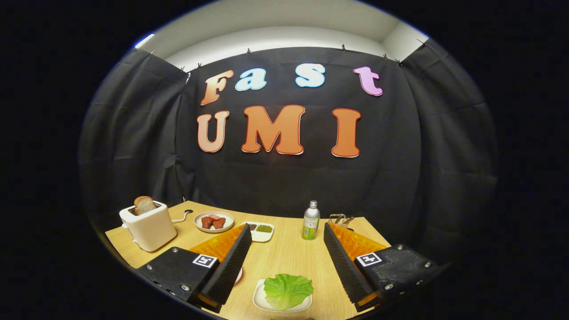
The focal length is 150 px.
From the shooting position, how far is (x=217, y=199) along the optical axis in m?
0.951

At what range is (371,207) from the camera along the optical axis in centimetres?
73.1

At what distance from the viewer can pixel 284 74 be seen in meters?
0.742

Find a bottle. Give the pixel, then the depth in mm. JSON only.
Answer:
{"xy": [311, 220], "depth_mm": 495}

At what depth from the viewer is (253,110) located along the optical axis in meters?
0.803

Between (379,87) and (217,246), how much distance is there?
103.0cm

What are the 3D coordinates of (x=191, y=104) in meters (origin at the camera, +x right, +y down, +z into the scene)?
(-0.818, -0.591, 0.926)

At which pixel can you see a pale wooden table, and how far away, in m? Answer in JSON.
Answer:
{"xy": [284, 255], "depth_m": 0.413}

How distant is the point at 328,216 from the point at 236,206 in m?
0.604

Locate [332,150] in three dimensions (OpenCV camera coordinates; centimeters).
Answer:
(23.3, -9.6, 74.4)

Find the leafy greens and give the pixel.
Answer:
(287,290)

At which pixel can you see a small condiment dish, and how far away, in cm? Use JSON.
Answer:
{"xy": [259, 231], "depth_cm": 55.8}

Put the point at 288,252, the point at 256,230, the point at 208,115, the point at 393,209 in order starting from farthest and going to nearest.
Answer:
the point at 208,115
the point at 393,209
the point at 256,230
the point at 288,252

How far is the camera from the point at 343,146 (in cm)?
73.3

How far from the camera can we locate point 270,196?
0.845 m

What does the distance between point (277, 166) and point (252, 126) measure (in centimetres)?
31.2

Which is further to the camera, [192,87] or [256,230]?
[192,87]

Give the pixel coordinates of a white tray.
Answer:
(260, 301)

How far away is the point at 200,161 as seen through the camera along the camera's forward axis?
94.8cm

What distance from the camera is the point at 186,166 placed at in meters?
0.978

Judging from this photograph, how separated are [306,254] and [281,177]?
503mm

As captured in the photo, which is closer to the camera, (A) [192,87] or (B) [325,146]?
(B) [325,146]
